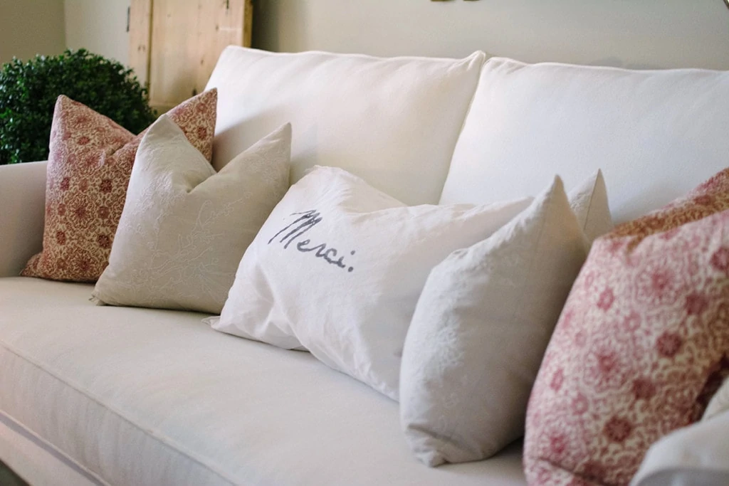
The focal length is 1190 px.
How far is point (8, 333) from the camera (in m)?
2.49
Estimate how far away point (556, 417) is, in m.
1.82
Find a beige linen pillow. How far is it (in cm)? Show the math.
Location: (488, 333)
Opposite edges: (424, 462), (559, 180)
Apparent size = sqrt((559 - 424)**2 + (462 - 180)**2) = 313 px
Physical size ~ 51.6 cm
Depth = focal length * physical size / apparent size = 1190 * 51.6 / 313 = 196.2 cm
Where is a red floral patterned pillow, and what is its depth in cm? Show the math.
Location: (97, 184)
Opposite edges: (28, 276), (212, 90)
Apparent size = sqrt((212 - 28)**2 + (276 - 90)**2) = 262 px
Physical size ~ 62.8 cm
Depth = focal length * physical size / apparent size = 1190 * 62.8 / 262 = 285.2 cm
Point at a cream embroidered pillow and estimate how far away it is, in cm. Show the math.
Location: (189, 220)
Opposite edges: (119, 304), (287, 124)
Apparent size = sqrt((287 - 119)**2 + (304 - 124)**2) = 246 px
Physical size ~ 54.5 cm
Depth = focal length * physical size / apparent size = 1190 * 54.5 / 246 = 263.6 cm
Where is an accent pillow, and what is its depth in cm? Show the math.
Location: (347, 272)
Opposite edges: (216, 329), (528, 200)
Apparent size = sqrt((528 - 216)**2 + (329 - 200)**2) = 338 px
Physical size ~ 64.2 cm
Depth = focal length * physical size / apparent size = 1190 * 64.2 / 338 = 226.0 cm
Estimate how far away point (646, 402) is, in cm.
176.4
